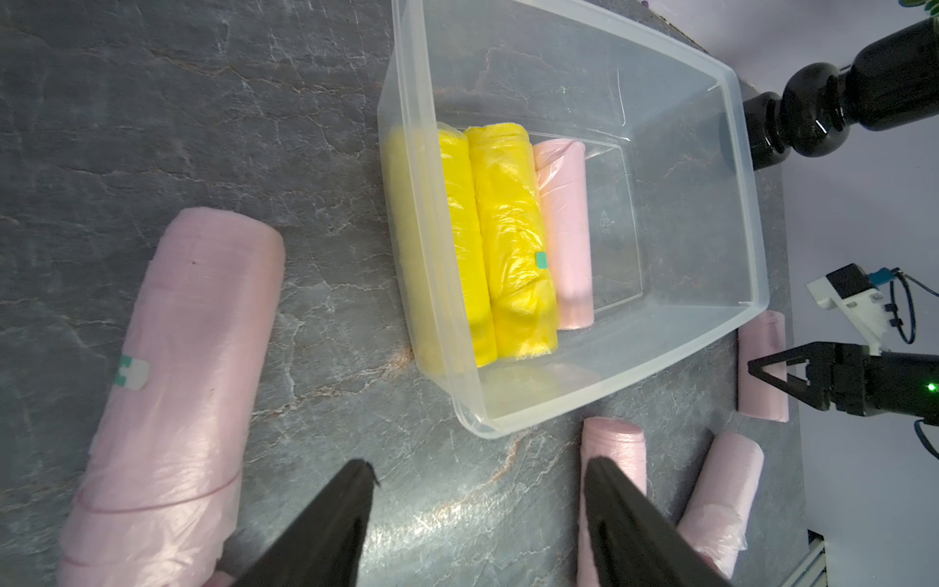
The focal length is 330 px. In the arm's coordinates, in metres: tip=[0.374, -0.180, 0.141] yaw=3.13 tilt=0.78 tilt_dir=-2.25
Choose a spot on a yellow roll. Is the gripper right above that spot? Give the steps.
Yellow roll: at (523, 298)
Going straight down, the gripper lands at: (364, 399)
Error right in the picture ~ 0.083 m
Error up in the picture ~ 0.058 m
Picture right, in the arm's axes = (cos(yaw), sin(yaw)) = (cos(3.13), sin(3.13)) = (-1.000, 0.012)
Picture up, in the arm's axes = (-sin(yaw), cos(yaw)) = (-0.012, -1.000)
Move = error right * picture right + error up * picture up = 0.083 * (-1.000, 0.012) + 0.058 * (-0.012, -1.000) = (-0.084, -0.057) m
Goal = tip + move = (0.374, -0.180) + (-0.084, -0.057) = (0.290, -0.237) m
Length of the move = sqrt((-0.084)**2 + (-0.057)**2) = 0.102 m
Lined up (within 0.02 m)? 0.102 >= 0.02, so no
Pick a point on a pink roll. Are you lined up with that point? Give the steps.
Pink roll: at (148, 529)
Going straight down, the gripper lands at: (364, 399)
Error right in the picture ~ -0.085 m
Error up in the picture ~ -0.025 m
Picture right, in the arm's axes = (cos(yaw), sin(yaw)) = (cos(3.13), sin(3.13)) = (-1.000, 0.012)
Picture up, in the arm's axes = (-sin(yaw), cos(yaw)) = (-0.012, -1.000)
Move = error right * picture right + error up * picture up = -0.085 * (-1.000, 0.012) + (-0.025) * (-0.012, -1.000) = (0.085, 0.024) m
Goal = tip + move = (0.374, -0.180) + (0.085, 0.024) = (0.459, -0.156) m
Length of the move = sqrt(0.085**2 + 0.024**2) = 0.088 m
Lined up (within 0.02 m)? 0.088 >= 0.02, so no
